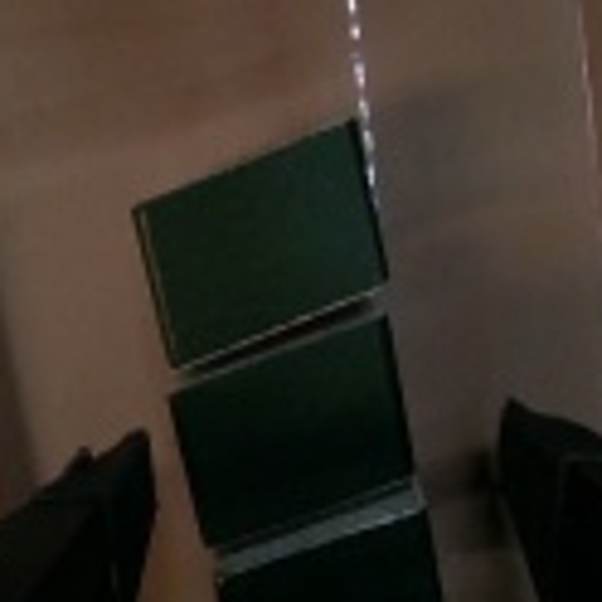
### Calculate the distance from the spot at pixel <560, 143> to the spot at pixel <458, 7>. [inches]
1.2 in.

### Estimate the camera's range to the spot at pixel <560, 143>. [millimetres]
167 mm.

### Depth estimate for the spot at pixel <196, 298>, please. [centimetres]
12.8 cm.

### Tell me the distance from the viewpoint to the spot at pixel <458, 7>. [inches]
6.4 in.

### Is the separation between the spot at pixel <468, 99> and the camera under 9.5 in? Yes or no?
Yes.

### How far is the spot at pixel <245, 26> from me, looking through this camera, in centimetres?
15.9 cm.

